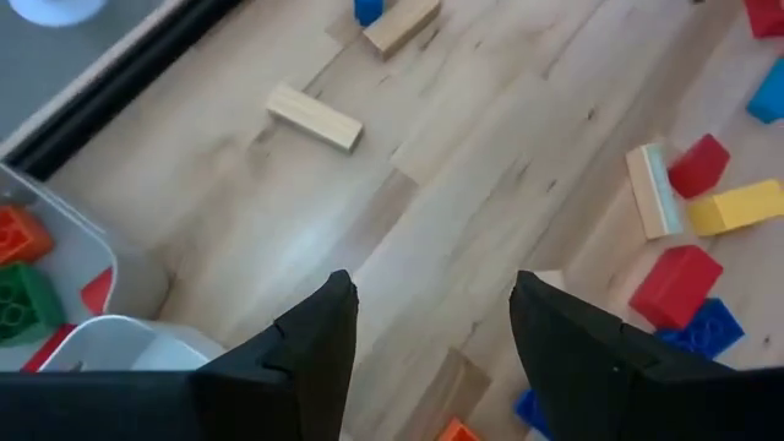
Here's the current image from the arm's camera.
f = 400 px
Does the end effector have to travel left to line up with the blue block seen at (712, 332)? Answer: No.
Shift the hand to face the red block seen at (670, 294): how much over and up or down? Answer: Right by 192 millimetres, down by 93 millimetres.
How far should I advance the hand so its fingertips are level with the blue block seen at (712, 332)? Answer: 155 millimetres.
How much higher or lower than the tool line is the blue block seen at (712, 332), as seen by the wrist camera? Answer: Down by 123 millimetres.
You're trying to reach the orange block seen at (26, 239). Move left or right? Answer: Left.
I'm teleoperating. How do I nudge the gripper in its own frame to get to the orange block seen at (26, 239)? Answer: Left by 265 millimetres, down by 47 millimetres, forward by 153 millimetres.
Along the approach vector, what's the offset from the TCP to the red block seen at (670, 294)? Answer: 159 millimetres.
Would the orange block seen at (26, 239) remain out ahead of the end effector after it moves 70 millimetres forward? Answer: Yes.
